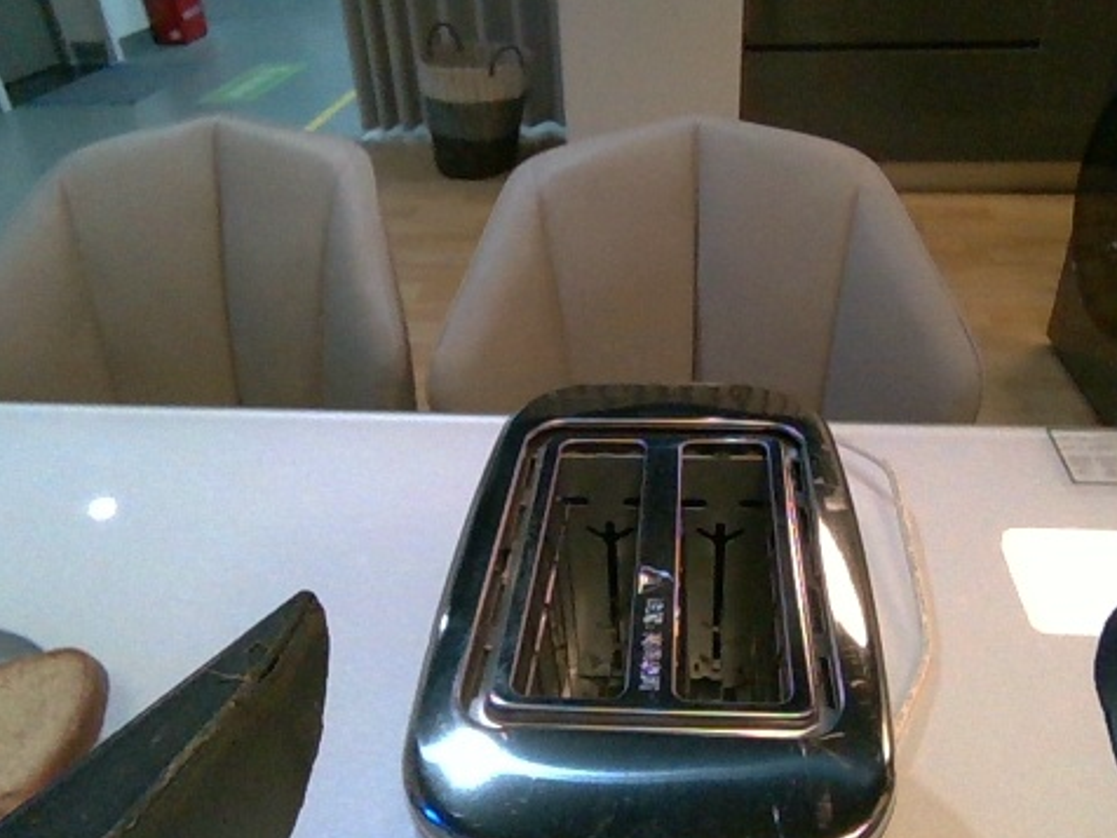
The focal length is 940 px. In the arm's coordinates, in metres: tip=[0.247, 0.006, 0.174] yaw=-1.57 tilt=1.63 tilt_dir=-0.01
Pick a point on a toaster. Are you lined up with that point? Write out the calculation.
Toaster: at (658, 670)
Where the gripper would land if lowered straight down: below the picture
Offset right in the picture ≈ -0.004 m
Offset up in the picture ≈ 0.157 m
Picture right, in the arm's axes = (cos(yaw), sin(yaw)) = (cos(-1.57), sin(-1.57)) = (0.001, -1.000)
Picture up, in the arm's axes = (-sin(yaw), cos(yaw)) = (1.000, 0.001)
Move = offset right · picture right + offset up · picture up = -0.004 · (0.001, -1.000) + 0.157 · (1.000, 0.001) = (0.157, 0.004) m
Goal = tip + move = (0.247, 0.006) + (0.157, 0.004) = (0.404, 0.010) m
Length of the move = √(0.157² + 0.004²) = 0.157 m
Lined up (within 0.02 m)? 0.157 ≥ 0.02, so no
